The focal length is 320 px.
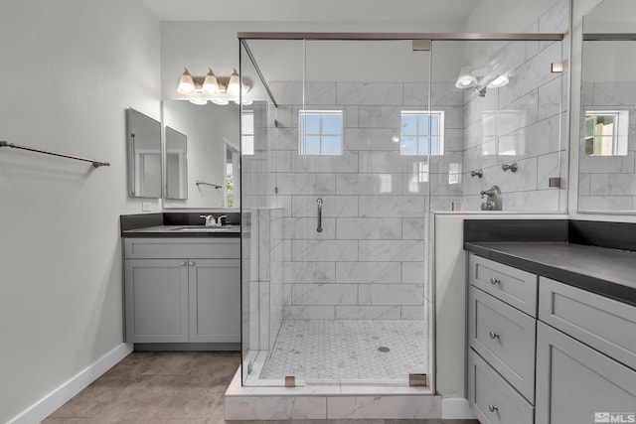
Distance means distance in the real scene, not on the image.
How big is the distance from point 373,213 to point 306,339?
1033 mm

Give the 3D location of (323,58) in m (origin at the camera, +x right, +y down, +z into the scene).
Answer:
(0.03, -0.92, 1.93)

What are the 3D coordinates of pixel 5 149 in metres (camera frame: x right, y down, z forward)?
(-1.48, -0.30, 1.54)

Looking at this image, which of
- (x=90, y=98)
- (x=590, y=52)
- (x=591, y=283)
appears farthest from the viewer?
(x=90, y=98)

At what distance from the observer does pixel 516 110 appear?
76.2 inches

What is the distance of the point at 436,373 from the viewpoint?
5.80 ft

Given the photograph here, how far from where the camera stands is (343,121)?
223 centimetres

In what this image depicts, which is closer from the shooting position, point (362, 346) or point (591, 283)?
point (591, 283)

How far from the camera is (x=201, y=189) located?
3.00 m

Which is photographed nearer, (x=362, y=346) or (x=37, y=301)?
(x=37, y=301)

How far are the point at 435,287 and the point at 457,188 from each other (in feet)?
2.12

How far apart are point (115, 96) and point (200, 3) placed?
1138 mm

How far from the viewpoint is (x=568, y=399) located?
40.5 inches

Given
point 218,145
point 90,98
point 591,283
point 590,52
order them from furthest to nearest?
point 218,145
point 90,98
point 590,52
point 591,283

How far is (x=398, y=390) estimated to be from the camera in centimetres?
179

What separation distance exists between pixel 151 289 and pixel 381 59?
2341 millimetres

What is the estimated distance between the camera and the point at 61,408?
5.97 feet

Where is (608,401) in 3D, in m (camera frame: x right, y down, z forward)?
(0.79, 0.51, 0.88)

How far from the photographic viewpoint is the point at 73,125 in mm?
1954

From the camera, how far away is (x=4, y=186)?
1.54 m

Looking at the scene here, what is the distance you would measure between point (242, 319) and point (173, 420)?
0.61 meters

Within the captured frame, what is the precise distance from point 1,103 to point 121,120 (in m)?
0.95

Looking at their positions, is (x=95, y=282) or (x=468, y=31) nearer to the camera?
(x=95, y=282)
